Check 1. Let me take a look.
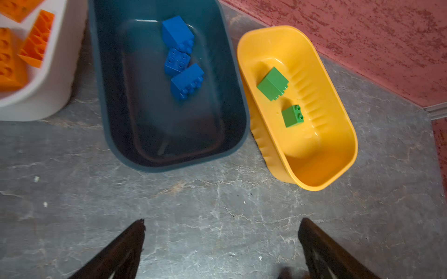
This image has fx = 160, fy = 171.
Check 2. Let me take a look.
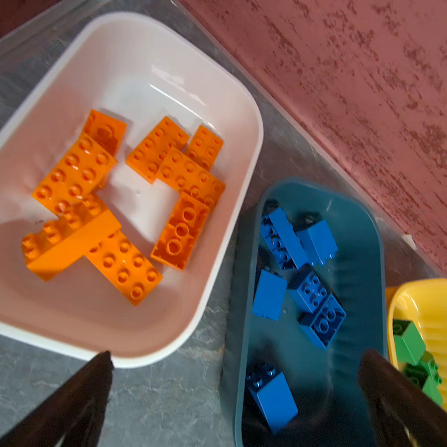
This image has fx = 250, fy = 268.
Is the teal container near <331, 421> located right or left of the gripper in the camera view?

right

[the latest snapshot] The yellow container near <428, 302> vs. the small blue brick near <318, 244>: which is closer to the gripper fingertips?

the small blue brick

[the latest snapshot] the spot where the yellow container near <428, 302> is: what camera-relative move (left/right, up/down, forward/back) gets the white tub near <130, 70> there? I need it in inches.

15.1 in right, 9.8 in down, 4.3 in forward

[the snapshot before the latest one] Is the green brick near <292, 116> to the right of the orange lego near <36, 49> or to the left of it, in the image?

right

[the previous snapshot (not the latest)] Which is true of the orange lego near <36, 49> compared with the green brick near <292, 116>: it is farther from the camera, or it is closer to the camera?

closer

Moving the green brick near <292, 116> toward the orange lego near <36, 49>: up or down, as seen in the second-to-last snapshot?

up

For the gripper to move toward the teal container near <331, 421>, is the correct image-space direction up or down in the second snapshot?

down

